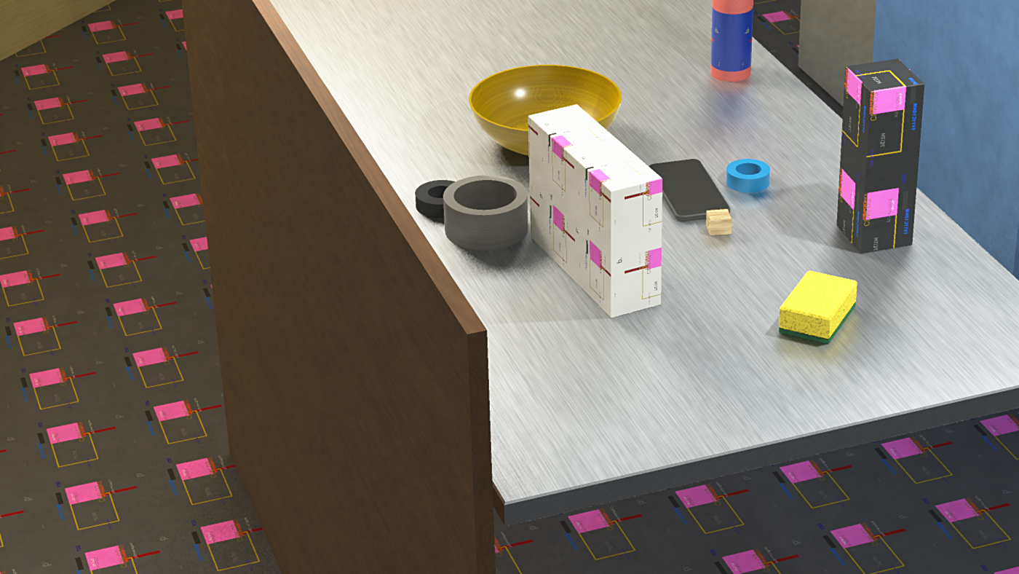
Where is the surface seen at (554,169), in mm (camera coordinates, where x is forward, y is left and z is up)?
(2587, -52, 135)

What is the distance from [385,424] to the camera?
2539 millimetres

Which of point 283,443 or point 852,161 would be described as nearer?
point 852,161

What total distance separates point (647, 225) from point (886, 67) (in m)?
0.350

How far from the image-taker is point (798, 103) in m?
3.001

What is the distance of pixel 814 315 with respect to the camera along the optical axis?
97.39 inches

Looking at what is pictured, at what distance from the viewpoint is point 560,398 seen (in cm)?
240.3

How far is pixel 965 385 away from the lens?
2405 mm

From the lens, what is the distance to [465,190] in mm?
2730

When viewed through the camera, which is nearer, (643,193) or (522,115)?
(643,193)

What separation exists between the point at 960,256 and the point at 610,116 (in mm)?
485

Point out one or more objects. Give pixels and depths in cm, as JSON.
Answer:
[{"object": "box", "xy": [879, 155], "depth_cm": 259.0}]

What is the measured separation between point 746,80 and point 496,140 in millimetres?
408

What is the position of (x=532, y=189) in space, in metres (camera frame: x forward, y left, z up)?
(2.664, -0.027, 0.116)

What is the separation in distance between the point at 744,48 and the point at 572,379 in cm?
77.9

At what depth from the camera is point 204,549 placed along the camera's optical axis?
351.8 cm

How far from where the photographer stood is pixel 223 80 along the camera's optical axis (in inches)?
122.66
